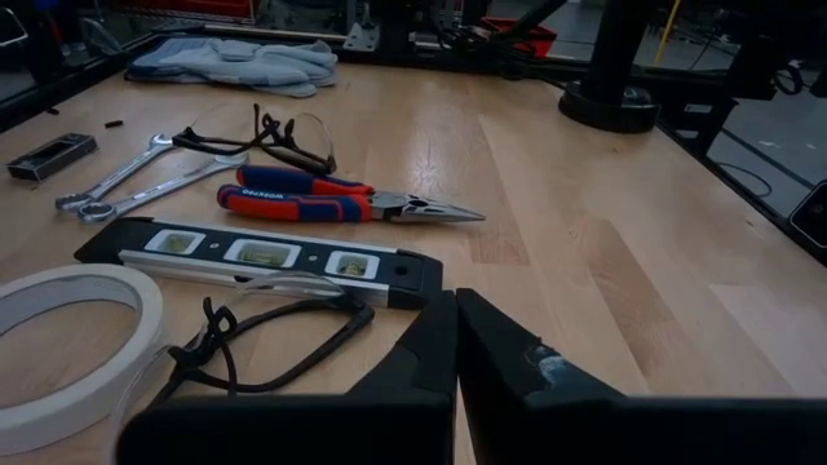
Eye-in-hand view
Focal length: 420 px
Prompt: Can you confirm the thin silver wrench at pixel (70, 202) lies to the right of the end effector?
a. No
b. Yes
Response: a.

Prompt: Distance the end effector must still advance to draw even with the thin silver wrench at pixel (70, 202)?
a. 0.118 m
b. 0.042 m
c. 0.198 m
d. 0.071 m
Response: c.

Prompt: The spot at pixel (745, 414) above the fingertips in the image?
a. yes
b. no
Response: b.

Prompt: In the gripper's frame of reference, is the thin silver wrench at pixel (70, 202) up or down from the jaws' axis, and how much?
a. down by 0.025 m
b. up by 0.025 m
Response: a.

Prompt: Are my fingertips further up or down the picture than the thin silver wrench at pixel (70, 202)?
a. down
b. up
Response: a.

